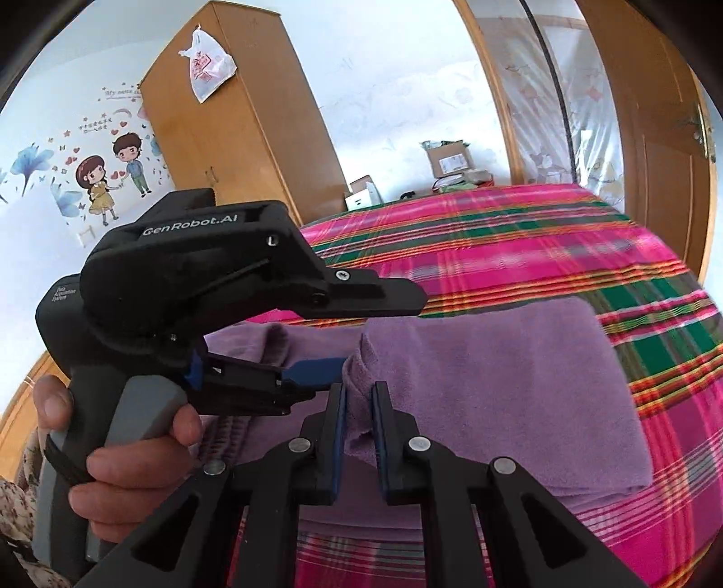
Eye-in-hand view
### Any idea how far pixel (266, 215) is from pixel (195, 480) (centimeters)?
9.0 cm.

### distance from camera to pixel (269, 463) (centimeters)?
6.9 cm.

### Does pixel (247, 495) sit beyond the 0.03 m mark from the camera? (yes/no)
Yes.

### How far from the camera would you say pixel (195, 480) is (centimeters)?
5.7 cm.

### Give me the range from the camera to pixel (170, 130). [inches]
40.1 in.

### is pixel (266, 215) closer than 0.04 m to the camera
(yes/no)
No.

